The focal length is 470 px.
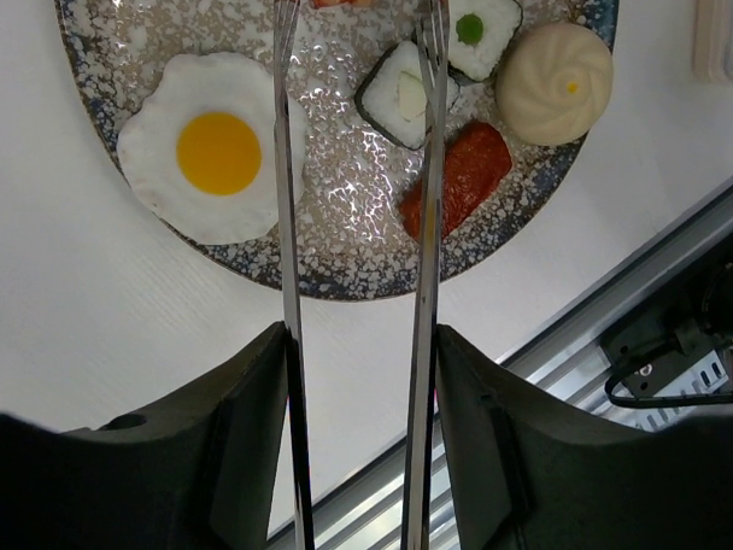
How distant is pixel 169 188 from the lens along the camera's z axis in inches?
8.87

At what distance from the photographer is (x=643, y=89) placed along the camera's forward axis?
0.929 ft

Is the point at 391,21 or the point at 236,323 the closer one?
the point at 391,21

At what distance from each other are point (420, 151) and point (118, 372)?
21.4 centimetres

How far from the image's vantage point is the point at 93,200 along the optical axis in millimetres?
242

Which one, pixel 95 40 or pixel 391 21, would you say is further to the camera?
pixel 391 21

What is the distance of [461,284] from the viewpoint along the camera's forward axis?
298 millimetres

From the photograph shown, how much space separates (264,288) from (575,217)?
20.1 cm

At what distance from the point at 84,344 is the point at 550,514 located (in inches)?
10.76

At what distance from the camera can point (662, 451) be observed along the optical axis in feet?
0.13

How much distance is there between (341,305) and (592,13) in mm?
213

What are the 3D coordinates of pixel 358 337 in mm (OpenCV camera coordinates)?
(-5, 39, 295)

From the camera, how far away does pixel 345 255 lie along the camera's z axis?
0.879ft

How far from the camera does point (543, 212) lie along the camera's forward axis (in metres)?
0.29

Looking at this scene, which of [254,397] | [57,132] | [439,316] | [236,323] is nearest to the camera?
[254,397]

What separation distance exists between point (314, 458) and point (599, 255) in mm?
237

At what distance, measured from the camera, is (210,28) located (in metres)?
0.22

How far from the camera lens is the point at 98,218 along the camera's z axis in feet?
0.80

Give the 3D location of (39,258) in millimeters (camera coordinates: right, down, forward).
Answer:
(-172, -9, 245)

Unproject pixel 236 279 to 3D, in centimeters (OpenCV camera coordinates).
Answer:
(-7.4, 0.2, 26.9)

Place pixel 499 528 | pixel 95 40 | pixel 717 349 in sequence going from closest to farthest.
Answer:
pixel 499 528 < pixel 95 40 < pixel 717 349

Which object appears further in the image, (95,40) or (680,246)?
(680,246)

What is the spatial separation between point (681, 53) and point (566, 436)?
1.033ft
